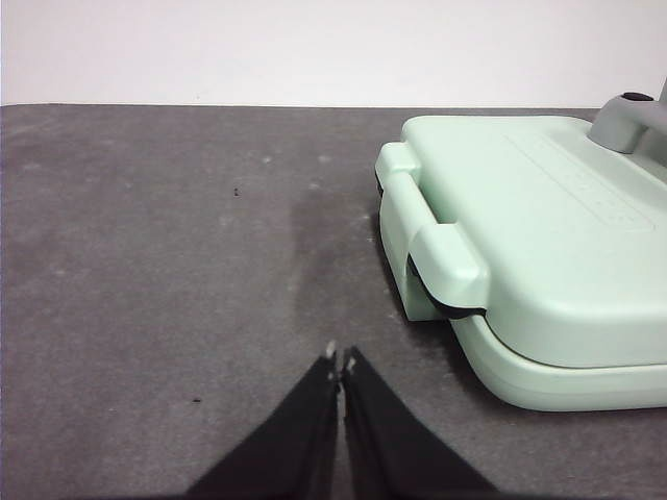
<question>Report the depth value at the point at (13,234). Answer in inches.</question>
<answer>14.7</answer>
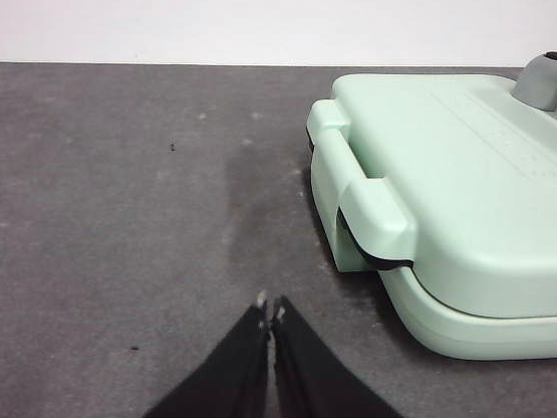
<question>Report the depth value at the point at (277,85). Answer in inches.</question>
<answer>24.1</answer>
